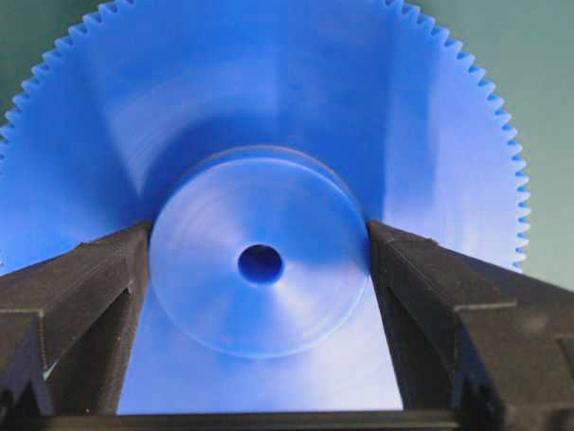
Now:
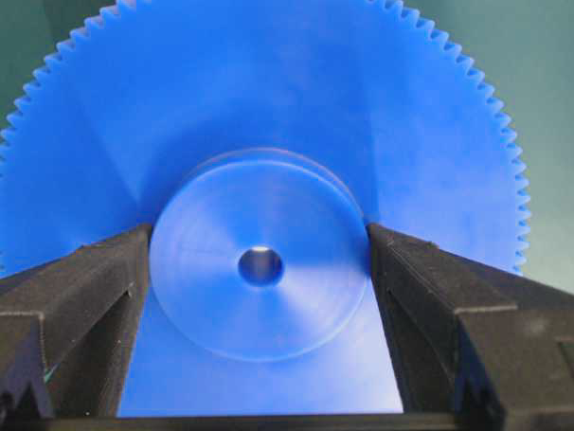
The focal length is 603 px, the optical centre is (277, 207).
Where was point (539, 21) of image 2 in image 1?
out of view
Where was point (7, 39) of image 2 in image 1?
out of view
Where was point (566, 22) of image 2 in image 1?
out of view
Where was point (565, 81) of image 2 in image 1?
out of view
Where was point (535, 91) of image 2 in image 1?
out of view
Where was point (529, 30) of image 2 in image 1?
out of view
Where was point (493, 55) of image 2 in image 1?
out of view
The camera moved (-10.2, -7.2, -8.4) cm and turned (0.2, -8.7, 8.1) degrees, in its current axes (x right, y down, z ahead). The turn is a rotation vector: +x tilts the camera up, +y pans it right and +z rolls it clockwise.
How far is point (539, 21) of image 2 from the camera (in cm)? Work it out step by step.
Match in image 1: out of view, so can't triangulate
Estimated depth: about 24.9 cm
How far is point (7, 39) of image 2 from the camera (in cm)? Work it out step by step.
Match in image 1: out of view, so can't triangulate
Estimated depth: about 26.6 cm
